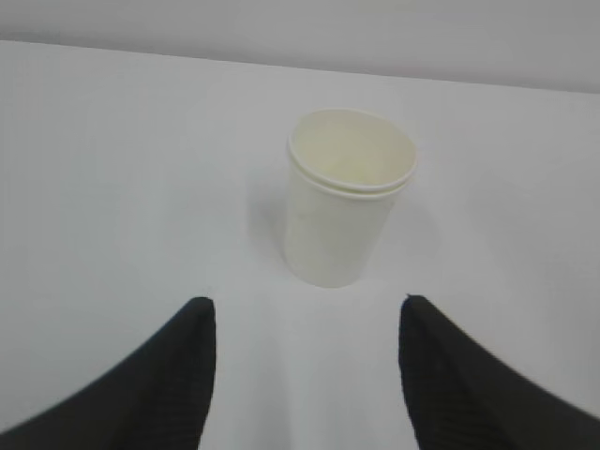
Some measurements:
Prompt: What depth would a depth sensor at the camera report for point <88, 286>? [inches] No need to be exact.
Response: The camera is 10 inches from point <88, 286>.

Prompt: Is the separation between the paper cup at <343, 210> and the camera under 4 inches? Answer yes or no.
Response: No.

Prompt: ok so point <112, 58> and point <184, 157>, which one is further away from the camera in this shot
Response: It's point <112, 58>.

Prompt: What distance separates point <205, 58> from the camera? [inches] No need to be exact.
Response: 20 inches or so.

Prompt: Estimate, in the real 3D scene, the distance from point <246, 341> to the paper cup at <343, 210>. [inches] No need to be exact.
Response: roughly 3 inches

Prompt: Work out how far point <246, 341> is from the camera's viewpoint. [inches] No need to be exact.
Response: Its depth is about 9 inches.

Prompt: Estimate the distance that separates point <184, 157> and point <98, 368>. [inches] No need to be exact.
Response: roughly 7 inches

